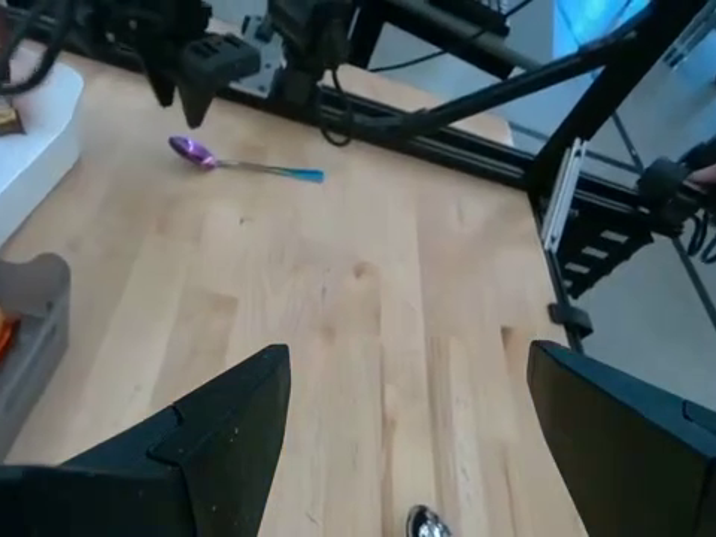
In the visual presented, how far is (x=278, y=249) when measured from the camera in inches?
19.41

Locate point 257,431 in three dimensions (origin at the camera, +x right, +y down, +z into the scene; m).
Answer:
(-0.017, 0.028, 0.083)

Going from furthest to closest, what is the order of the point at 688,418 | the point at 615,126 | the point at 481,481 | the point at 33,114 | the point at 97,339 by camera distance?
the point at 615,126, the point at 33,114, the point at 481,481, the point at 97,339, the point at 688,418

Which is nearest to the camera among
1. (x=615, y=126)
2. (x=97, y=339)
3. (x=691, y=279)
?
(x=97, y=339)

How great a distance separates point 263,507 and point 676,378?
7.440ft

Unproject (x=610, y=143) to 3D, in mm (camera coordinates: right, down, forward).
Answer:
(1572, -774, 2981)

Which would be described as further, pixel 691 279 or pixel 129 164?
pixel 691 279

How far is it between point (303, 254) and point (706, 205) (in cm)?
62.4

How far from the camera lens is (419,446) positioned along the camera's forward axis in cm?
41.8

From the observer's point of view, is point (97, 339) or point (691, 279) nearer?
point (97, 339)

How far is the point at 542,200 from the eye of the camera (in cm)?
69.9

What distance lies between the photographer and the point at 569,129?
2.077 ft

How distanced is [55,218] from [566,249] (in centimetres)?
71.4

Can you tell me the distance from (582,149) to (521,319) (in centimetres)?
26.0

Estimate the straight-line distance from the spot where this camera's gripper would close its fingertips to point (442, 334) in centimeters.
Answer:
40.1

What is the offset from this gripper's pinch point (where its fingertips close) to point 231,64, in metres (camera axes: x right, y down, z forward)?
(-0.107, -0.176, 0.261)

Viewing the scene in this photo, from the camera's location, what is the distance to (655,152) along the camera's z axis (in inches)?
120.37

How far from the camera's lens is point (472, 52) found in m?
0.847

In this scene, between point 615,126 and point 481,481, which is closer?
point 481,481

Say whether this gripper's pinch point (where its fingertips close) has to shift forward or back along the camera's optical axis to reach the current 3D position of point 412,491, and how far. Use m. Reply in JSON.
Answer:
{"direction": "forward", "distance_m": 0.283}

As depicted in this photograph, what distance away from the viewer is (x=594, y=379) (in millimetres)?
82

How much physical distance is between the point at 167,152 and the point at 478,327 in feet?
1.260

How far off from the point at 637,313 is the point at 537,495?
6.387 ft

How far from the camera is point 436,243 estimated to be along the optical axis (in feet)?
1.904

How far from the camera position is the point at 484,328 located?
20.69 inches

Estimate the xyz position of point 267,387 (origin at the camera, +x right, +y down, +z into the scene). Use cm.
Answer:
(-1.6, 2.1, 8.7)

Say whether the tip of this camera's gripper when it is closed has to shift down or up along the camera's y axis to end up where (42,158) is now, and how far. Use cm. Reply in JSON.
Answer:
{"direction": "up", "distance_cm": 11.1}
